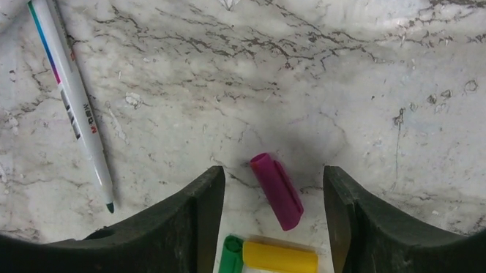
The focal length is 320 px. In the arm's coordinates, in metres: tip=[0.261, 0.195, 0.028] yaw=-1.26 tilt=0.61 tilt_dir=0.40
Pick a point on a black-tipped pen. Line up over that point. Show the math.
Black-tipped pen: pixel (2, 3)
Spot straight below the gripper: (276, 164)
Offset right in the image ≈ -0.116 m
Offset up in the image ≈ 0.075 m
Image right, in the arm's axes = (cos(yaw), sin(yaw)) = (cos(-1.26), sin(-1.26)) = (0.306, -0.952)
Image up, in the arm's axes = (-sin(yaw), cos(yaw)) = (0.952, 0.306)
Move = offset right × image right + offset up × image up = -0.116 × (0.306, -0.952) + 0.075 × (0.952, 0.306) = (0.036, 0.133) m
New position = tip + move = (0.261, 0.195) + (0.036, 0.133) = (0.297, 0.328) m
Distance to move = √(0.036² + 0.133²) = 0.138 m
Lined up before the move (within 0.02 m)? 0.138 ≥ 0.02, so no
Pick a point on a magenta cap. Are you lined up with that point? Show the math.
Magenta cap: pixel (278, 191)
Spot straight below the gripper: (276, 164)
Offset right in the image ≈ 0.001 m
Offset up in the image ≈ -0.014 m
Image right, in the arm's axes = (cos(yaw), sin(yaw)) = (cos(-1.26), sin(-1.26)) = (0.306, -0.952)
Image up, in the arm's axes = (-sin(yaw), cos(yaw)) = (0.952, 0.306)
Move = offset right × image right + offset up × image up = 0.001 × (0.306, -0.952) + (-0.014) × (0.952, 0.306) = (-0.013, -0.005) m
New position = tip + move = (0.261, 0.195) + (-0.013, -0.005) = (0.248, 0.190) m
Distance to move = √((-0.013)² + (-0.005)²) = 0.014 m
Lined up (within 0.02 m)? 0.014 < 0.02, so yes
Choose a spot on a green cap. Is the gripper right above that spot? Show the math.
Green cap: pixel (230, 270)
Spot straight below the gripper: (276, 164)
Offset right in the image ≈ -0.027 m
Offset up in the image ≈ -0.065 m
Image right, in the arm's axes = (cos(yaw), sin(yaw)) = (cos(-1.26), sin(-1.26)) = (0.306, -0.952)
Image up, in the arm's axes = (-sin(yaw), cos(yaw)) = (0.952, 0.306)
Move = offset right × image right + offset up × image up = -0.027 × (0.306, -0.952) + (-0.065) × (0.952, 0.306) = (-0.070, 0.006) m
New position = tip + move = (0.261, 0.195) + (-0.070, 0.006) = (0.191, 0.201) m
Distance to move = √((-0.070)² + 0.006²) = 0.070 m
Lined up (within 0.02 m)? 0.070 ≥ 0.02, so no
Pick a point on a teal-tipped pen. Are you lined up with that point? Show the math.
Teal-tipped pen: pixel (72, 102)
Spot straight below the gripper: (276, 164)
Offset right in the image ≈ -0.097 m
Offset up in the image ≈ 0.032 m
Image right, in the arm's axes = (cos(yaw), sin(yaw)) = (cos(-1.26), sin(-1.26)) = (0.306, -0.952)
Image up, in the arm's axes = (-sin(yaw), cos(yaw)) = (0.952, 0.306)
Move = offset right × image right + offset up × image up = -0.097 × (0.306, -0.952) + 0.032 × (0.952, 0.306) = (0.001, 0.102) m
New position = tip + move = (0.261, 0.195) + (0.001, 0.102) = (0.262, 0.297) m
Distance to move = √(0.001² + 0.102²) = 0.102 m
Lined up (within 0.02 m)? 0.102 ≥ 0.02, so no
